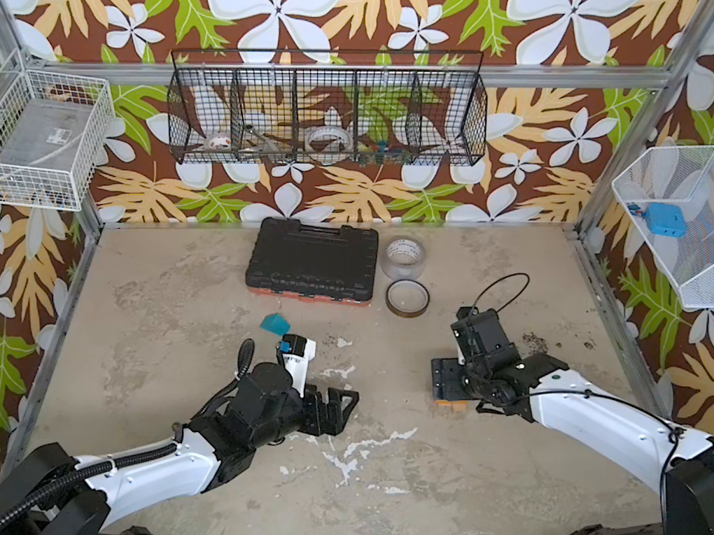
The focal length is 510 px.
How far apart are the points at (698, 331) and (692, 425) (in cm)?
17.3
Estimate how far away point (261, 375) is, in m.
0.67
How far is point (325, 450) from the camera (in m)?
0.89
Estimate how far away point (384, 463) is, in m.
0.88
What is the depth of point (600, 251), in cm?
122.8
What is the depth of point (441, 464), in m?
0.88
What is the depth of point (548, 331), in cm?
104.7
